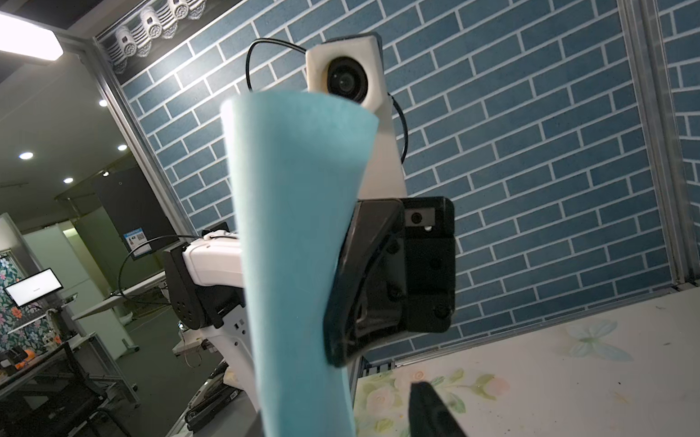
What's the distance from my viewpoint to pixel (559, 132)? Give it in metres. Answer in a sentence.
The camera sees pixel (559, 132) at a depth of 0.602 m.
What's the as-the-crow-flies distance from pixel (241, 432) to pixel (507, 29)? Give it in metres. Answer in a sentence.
The distance separating pixel (241, 432) and pixel (507, 29) is roughly 0.969 m.
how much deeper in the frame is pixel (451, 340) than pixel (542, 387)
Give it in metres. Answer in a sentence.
Relative to pixel (542, 387), pixel (451, 340) is further back by 0.231 m.
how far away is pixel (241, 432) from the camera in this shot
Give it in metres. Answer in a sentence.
The distance between the lens and pixel (241, 432) is 0.702 m.
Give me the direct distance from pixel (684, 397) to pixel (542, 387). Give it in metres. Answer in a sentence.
distance from pixel (684, 397) to pixel (542, 387) is roughly 0.169 m
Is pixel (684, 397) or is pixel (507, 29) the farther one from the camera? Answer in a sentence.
Of pixel (684, 397) and pixel (507, 29), the camera is farther from pixel (507, 29).
